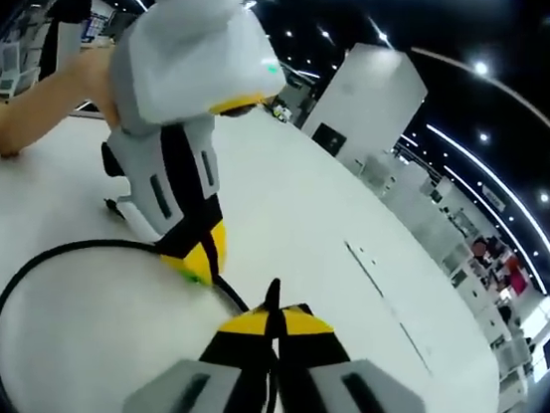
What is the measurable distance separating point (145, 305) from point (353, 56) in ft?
12.410

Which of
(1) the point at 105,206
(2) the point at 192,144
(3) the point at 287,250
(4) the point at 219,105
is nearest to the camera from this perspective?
(4) the point at 219,105

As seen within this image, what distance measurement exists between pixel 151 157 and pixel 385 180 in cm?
250.8

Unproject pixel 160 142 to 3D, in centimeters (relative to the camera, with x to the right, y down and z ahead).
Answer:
(-6.5, -3.6, 10.2)

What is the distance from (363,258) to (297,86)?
5871mm

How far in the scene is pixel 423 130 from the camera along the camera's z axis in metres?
4.021

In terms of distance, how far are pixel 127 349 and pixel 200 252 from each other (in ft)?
0.300

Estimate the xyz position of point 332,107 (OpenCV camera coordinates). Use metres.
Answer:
(0.895, -1.525, 2.905)

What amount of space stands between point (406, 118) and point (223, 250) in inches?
140.69

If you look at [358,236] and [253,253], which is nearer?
[253,253]

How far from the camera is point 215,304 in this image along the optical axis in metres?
0.154

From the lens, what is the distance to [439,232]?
72.3 cm

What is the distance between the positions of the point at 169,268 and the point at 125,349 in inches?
3.25

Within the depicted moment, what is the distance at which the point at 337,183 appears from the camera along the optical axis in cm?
69.2

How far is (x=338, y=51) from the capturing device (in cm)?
328.6

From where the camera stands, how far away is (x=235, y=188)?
12.62 inches

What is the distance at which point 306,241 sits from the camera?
303mm

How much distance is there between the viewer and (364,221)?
521mm

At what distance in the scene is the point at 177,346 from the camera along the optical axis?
0.357 ft

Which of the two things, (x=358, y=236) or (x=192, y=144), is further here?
(x=358, y=236)

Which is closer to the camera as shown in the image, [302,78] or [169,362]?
[169,362]

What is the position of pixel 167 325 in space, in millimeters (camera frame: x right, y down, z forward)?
(-76, 85, 117)

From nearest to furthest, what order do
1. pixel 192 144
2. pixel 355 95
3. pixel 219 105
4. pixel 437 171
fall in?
pixel 219 105 → pixel 192 144 → pixel 355 95 → pixel 437 171
